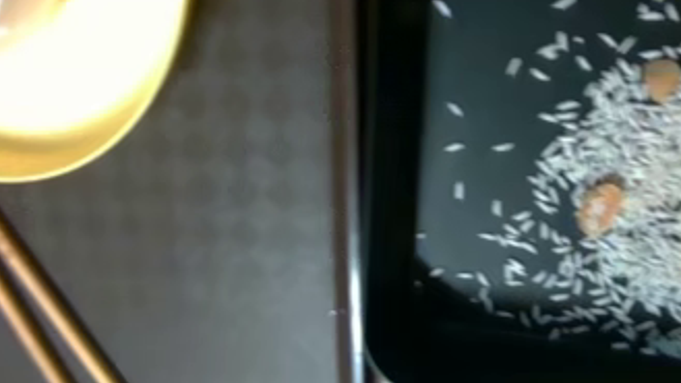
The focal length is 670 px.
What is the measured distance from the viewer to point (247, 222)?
28.0cm

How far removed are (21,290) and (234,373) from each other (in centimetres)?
10.7

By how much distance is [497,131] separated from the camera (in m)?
0.238

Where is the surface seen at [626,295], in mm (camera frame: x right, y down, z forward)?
(107, 38, 238)

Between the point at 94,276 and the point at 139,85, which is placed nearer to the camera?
the point at 139,85

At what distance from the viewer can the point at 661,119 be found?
0.218m

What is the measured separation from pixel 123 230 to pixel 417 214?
0.425 feet

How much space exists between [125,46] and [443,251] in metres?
0.143

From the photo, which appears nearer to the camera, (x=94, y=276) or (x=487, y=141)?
(x=487, y=141)

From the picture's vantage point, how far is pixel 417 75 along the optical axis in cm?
24.0

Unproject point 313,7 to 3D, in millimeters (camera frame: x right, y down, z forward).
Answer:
(-9, -65, 248)

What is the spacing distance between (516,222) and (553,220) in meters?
0.014

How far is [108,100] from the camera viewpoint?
277 mm

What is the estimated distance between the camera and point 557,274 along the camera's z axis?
244mm

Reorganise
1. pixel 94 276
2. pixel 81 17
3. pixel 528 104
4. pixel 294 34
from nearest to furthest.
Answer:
pixel 528 104 < pixel 294 34 < pixel 81 17 < pixel 94 276

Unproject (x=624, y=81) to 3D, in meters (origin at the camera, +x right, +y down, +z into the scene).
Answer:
(0.096, -0.037, 0.219)

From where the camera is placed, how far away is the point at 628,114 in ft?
0.727

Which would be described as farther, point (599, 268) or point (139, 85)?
point (139, 85)

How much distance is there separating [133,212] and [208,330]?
0.060 m

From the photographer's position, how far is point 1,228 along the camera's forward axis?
31.6 cm

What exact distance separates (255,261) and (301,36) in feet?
0.307

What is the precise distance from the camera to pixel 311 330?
0.285 m

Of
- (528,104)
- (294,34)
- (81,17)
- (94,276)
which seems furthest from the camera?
(94,276)
